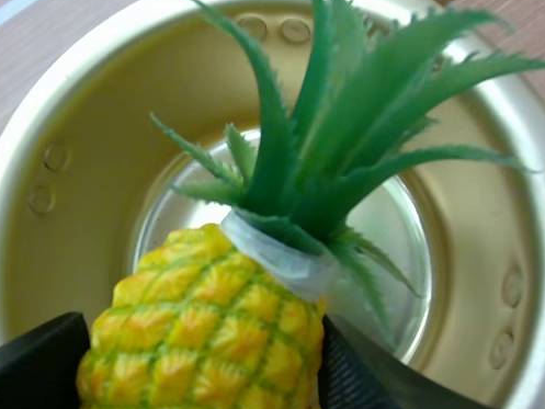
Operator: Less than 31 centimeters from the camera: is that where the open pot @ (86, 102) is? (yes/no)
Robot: Yes
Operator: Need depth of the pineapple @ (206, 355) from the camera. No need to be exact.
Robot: 8 centimeters
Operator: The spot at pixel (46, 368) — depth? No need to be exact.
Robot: 9 centimeters
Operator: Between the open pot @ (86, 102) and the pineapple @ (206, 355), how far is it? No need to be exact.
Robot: 10 centimeters
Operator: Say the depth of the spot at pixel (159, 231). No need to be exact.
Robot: 18 centimeters
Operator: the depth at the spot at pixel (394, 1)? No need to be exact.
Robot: 11 centimeters
